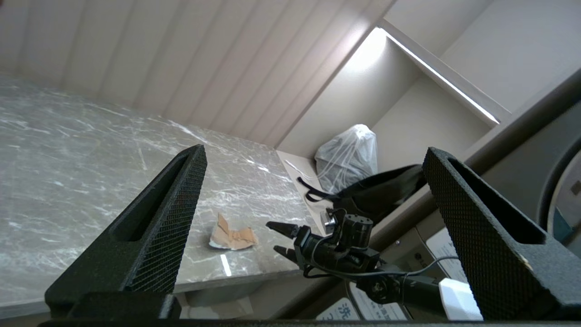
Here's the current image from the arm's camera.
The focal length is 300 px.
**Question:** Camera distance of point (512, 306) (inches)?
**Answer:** That's 2.8 in.

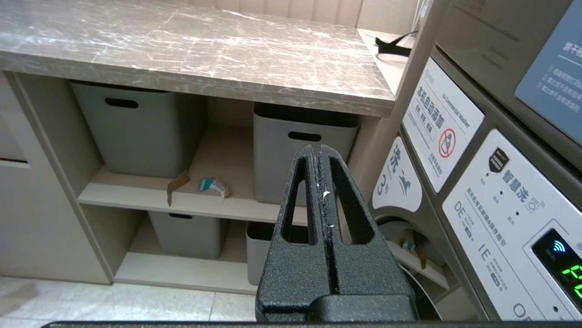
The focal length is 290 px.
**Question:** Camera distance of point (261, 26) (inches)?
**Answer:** That's 30.9 in.

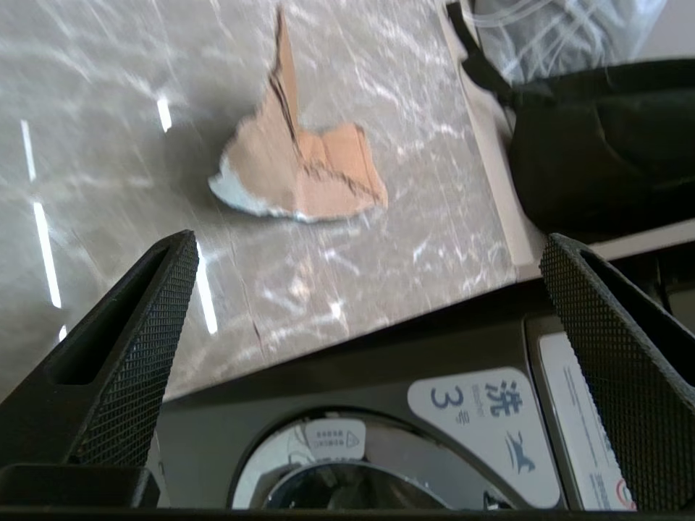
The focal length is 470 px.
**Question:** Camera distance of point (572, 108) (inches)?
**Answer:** That's 21.5 in.

